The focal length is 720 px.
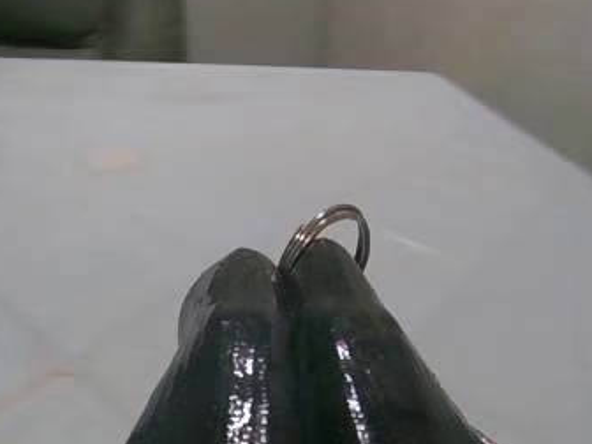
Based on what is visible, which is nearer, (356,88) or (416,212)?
(416,212)

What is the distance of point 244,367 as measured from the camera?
0.068m

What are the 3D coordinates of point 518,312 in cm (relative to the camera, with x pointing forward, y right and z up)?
(37.7, 11.3, -4.7)

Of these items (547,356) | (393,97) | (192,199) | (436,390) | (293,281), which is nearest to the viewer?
(436,390)

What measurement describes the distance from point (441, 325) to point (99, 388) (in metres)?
0.170

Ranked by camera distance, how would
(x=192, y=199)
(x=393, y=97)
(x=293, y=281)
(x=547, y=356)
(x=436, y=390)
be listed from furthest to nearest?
(x=393, y=97)
(x=192, y=199)
(x=547, y=356)
(x=293, y=281)
(x=436, y=390)

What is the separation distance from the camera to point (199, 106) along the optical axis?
0.787 metres

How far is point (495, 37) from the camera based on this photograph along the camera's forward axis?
0.931m

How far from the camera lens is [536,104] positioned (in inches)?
34.51

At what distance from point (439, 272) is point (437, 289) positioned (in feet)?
0.073

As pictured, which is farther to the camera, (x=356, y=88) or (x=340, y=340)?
(x=356, y=88)

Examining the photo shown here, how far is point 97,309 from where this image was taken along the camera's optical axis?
334mm

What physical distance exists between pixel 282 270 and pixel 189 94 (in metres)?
0.756

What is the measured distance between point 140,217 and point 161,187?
5.4 cm

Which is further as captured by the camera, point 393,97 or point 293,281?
point 393,97

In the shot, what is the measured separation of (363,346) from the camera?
0.072 meters

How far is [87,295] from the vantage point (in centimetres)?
34.5

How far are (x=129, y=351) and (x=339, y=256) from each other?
229 mm

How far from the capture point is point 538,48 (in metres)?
0.874

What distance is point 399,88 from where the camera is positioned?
0.854 meters

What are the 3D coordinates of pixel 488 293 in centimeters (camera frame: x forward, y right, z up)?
(39.4, 10.2, -3.9)

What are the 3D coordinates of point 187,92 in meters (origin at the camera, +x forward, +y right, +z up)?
(0.833, -0.128, 0.152)

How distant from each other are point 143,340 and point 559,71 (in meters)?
0.690
